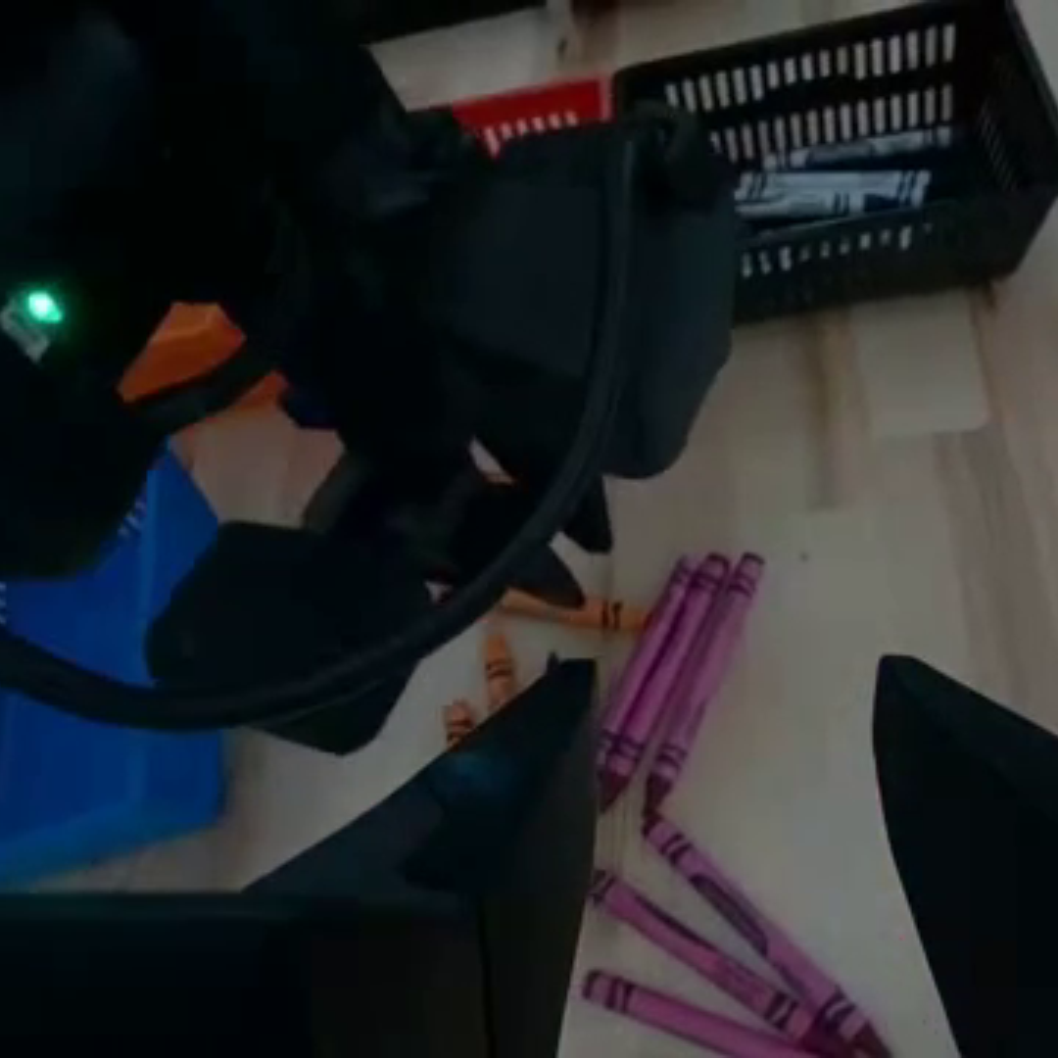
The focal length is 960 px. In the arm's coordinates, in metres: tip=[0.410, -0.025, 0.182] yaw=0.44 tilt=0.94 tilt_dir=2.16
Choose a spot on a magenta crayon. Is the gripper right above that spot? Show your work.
Magenta crayon: pixel (768, 938)
Spot straight below the gripper: (824, 950)
Offset right in the picture ≈ -0.014 m
Offset up in the picture ≈ 0.002 m
Picture right, in the arm's axes = (cos(yaw), sin(yaw)) = (cos(0.44), sin(0.44)) = (0.905, 0.426)
Picture up, in the arm's axes = (-sin(yaw), cos(yaw)) = (-0.426, 0.905)
Move = offset right × picture right + offset up × picture up = -0.014 × (0.905, 0.426) + 0.002 × (-0.426, 0.905) = (-0.014, -0.004) m
New position = tip + move = (0.410, -0.025) + (-0.014, -0.004) = (0.396, -0.029) m
Length of the move = √((-0.014)² + (-0.004)²) = 0.015 m
Lined up (within 0.02 m)? 0.015 < 0.02, so yes
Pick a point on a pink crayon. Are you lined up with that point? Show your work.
Pink crayon: pixel (703, 674)
Spot straight below the gripper: (824, 950)
Offset right in the picture ≈ -0.030 m
Offset up in the picture ≈ 0.080 m
Picture right, in the arm's axes = (cos(yaw), sin(yaw)) = (cos(0.44), sin(0.44)) = (0.905, 0.426)
Picture up, in the arm's axes = (-sin(yaw), cos(yaw)) = (-0.426, 0.905)
Move = offset right × picture right + offset up × picture up = -0.030 × (0.905, 0.426) + 0.080 × (-0.426, 0.905) = (-0.061, 0.060) m
New position = tip + move = (0.410, -0.025) + (-0.061, 0.060) = (0.349, 0.035) m
Length of the move = √((-0.061)² + 0.060²) = 0.086 m
Lined up (within 0.02 m)? 0.086 ≥ 0.02, so no
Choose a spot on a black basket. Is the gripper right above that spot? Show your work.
Black basket: pixel (930, 63)
Spot straight below the gripper: (824, 950)
Offset right in the picture ≈ 0.074 m
Offset up in the picture ≈ 0.318 m
Picture right, in the arm's axes = (cos(yaw), sin(yaw)) = (cos(0.44), sin(0.44)) = (0.905, 0.426)
Picture up, in the arm's axes = (-sin(yaw), cos(yaw)) = (-0.426, 0.905)
Move = offset right × picture right + offset up × picture up = 0.074 × (0.905, 0.426) + 0.318 × (-0.426, 0.905) = (-0.068, 0.319) m
New position = tip + move = (0.410, -0.025) + (-0.068, 0.319) = (0.342, 0.294) m
Length of the move = √((-0.068)² + 0.319²) = 0.326 m
Lined up (within 0.02 m)? 0.326 ≥ 0.02, so no
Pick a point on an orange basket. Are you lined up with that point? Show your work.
Orange basket: pixel (201, 339)
Spot straight below the gripper: (824, 950)
Offset right in the picture ≈ -0.213 m
Offset up in the picture ≈ 0.214 m
Picture right, in the arm's axes = (cos(yaw), sin(yaw)) = (cos(0.44), sin(0.44)) = (0.905, 0.426)
Picture up, in the arm's axes = (-sin(yaw), cos(yaw)) = (-0.426, 0.905)
Move = offset right × picture right + offset up × picture up = -0.213 × (0.905, 0.426) + 0.214 × (-0.426, 0.905) = (-0.284, 0.103) m
New position = tip + move = (0.410, -0.025) + (-0.284, 0.103) = (0.126, 0.078) m
Length of the move = √((-0.284)² + 0.103²) = 0.302 m
Lined up (within 0.02 m)? 0.302 ≥ 0.02, so no
